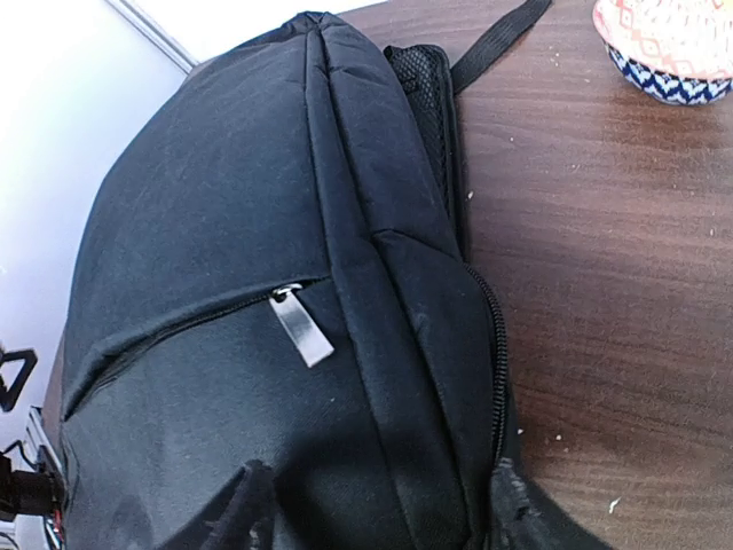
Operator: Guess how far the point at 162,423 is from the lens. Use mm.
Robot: Approx. 119 mm
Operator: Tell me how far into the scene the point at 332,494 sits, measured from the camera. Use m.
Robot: Approx. 0.09 m
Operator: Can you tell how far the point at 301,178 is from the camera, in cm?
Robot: Approx. 13 cm
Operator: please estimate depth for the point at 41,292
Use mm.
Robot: Approx. 482 mm
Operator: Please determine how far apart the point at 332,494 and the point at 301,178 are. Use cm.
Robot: Approx. 10 cm
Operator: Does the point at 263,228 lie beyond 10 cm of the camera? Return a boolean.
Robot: True
